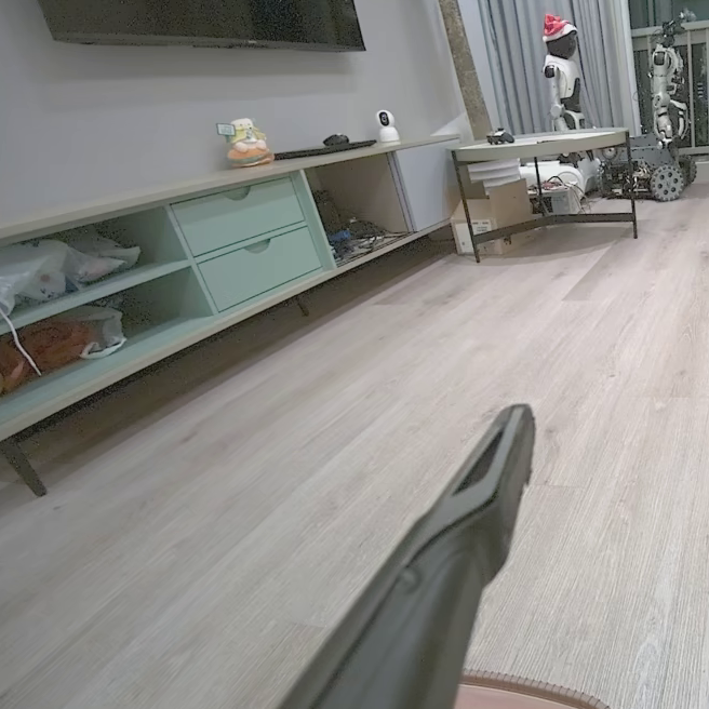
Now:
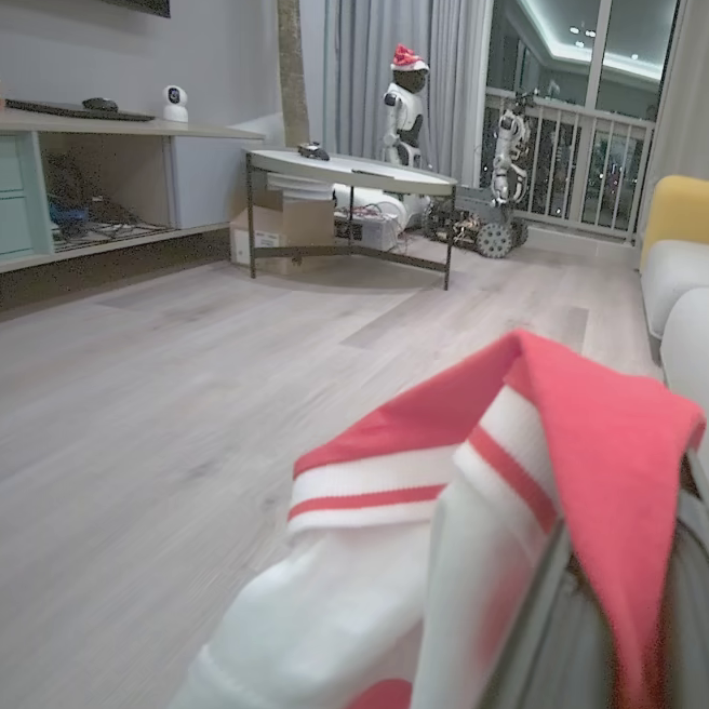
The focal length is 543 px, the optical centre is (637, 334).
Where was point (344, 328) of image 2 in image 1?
[561, 286]
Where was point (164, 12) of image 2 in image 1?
[360, 45]
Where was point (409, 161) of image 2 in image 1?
[576, 126]
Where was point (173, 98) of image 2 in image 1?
[384, 121]
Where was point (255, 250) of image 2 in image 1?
[475, 237]
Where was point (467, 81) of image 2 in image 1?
[612, 31]
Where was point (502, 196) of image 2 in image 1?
[667, 135]
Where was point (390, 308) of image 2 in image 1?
[594, 263]
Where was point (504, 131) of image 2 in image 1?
[658, 67]
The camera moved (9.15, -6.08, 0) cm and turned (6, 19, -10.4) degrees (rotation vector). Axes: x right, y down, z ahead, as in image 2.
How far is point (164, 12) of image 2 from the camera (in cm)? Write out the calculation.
Same point in image 1: (360, 45)
Lens distortion: too large to triangulate
Estimated depth ≈ 202.8 cm
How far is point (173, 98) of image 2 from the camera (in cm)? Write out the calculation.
Same point in image 1: (384, 121)
Lens distortion: too large to triangulate
Estimated depth ≈ 209.4 cm
